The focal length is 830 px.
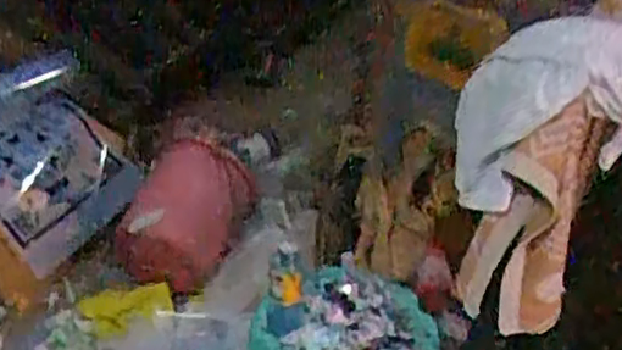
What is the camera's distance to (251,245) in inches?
86.60

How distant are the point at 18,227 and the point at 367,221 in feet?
2.736

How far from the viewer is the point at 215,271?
2.189 metres

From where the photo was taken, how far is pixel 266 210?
222.2 centimetres

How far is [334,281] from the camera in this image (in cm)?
146.2

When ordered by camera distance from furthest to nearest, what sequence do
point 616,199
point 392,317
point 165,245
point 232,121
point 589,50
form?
1. point 232,121
2. point 165,245
3. point 392,317
4. point 616,199
5. point 589,50

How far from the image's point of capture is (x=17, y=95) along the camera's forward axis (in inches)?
75.54

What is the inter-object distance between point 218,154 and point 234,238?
0.253 metres

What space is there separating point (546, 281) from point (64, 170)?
4.033 ft

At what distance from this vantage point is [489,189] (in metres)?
1.004

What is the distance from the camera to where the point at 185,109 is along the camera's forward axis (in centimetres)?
235.7

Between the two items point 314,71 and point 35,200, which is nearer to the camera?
point 35,200

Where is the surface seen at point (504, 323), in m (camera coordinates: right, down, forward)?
(0.250, 0.193, 1.094)

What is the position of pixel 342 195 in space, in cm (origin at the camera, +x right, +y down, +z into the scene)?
(6.3, 4.2, 169.7)

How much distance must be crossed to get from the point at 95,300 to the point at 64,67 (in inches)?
22.30

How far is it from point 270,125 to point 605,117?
1.461 metres

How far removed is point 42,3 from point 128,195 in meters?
0.571

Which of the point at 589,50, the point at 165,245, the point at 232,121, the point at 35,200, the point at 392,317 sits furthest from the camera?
the point at 232,121

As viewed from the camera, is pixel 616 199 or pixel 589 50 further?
pixel 616 199

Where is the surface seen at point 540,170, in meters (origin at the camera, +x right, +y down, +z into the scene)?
(0.257, -0.005, 0.947)

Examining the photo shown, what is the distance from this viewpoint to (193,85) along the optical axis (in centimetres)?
227.4

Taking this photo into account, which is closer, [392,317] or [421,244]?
[392,317]

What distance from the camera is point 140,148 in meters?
2.081
